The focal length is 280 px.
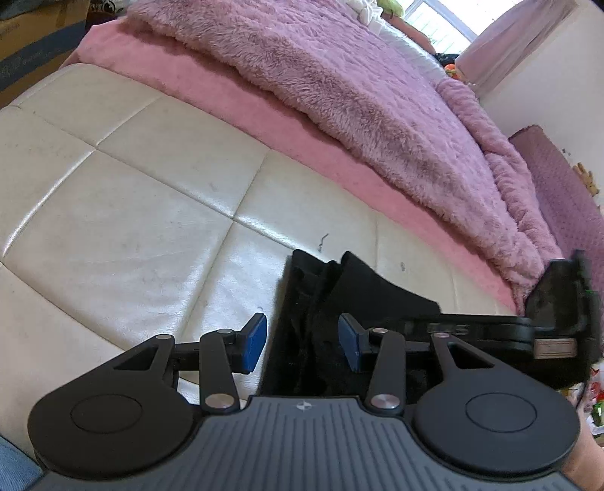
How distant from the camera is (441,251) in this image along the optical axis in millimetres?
505

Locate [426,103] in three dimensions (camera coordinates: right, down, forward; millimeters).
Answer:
(480, -577, 909)

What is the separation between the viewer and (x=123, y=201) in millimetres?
237

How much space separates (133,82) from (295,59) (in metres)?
0.26

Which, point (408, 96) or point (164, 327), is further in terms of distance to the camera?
point (408, 96)

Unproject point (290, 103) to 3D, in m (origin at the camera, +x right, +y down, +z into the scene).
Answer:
(-0.020, -0.234, 0.401)

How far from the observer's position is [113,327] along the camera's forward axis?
185 millimetres

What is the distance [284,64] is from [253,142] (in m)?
0.14

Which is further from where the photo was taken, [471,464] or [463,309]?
[463,309]

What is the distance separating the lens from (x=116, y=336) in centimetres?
18.3

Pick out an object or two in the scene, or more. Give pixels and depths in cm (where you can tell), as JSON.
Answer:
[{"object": "pants", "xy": [332, 302]}, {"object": "pink sheet", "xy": [227, 94], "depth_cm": 37.6}, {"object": "fuzzy purple blanket", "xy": [340, 87], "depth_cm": 39.3}]

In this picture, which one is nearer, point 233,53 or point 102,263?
point 102,263

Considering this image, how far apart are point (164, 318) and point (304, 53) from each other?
424 mm

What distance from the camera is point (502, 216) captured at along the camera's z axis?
23.95 inches

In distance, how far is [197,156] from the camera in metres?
0.31

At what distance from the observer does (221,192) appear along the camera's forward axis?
30.7 cm

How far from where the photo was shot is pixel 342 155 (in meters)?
0.45

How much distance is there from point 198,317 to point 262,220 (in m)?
0.14
